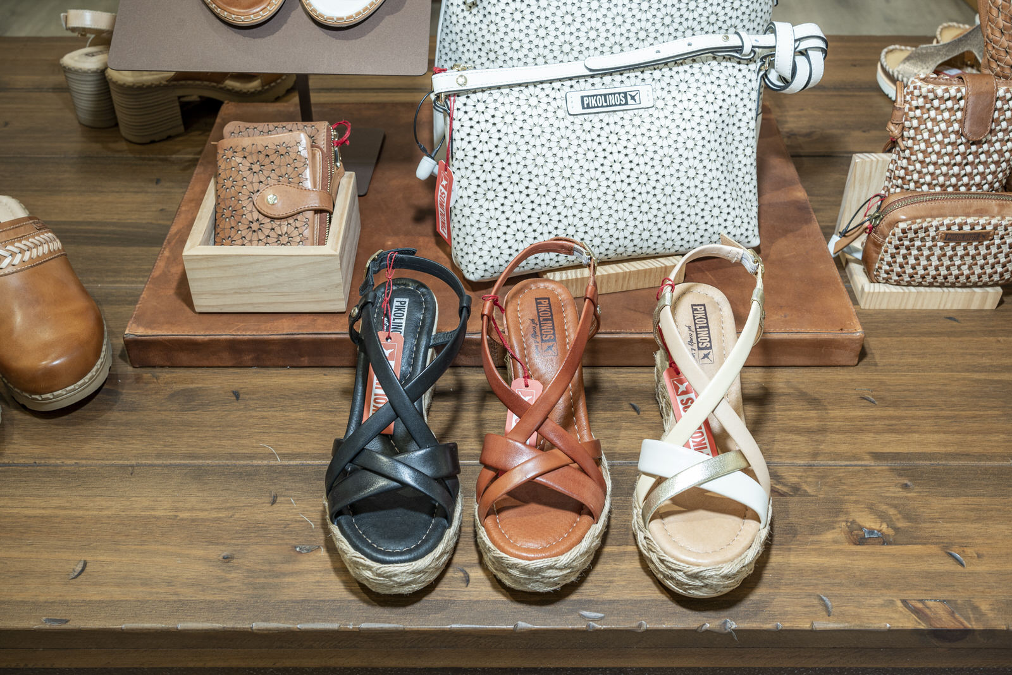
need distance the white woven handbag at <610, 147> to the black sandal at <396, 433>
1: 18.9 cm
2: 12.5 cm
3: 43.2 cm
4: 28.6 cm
4
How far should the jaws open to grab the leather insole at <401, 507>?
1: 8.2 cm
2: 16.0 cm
1
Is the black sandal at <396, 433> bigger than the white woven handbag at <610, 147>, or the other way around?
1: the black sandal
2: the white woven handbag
2
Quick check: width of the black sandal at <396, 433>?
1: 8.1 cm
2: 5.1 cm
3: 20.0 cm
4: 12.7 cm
1
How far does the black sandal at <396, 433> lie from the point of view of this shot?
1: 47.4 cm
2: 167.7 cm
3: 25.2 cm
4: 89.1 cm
4
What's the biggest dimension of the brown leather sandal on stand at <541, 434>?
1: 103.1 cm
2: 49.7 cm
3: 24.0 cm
3
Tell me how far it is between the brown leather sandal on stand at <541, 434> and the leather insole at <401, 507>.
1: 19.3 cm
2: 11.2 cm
2
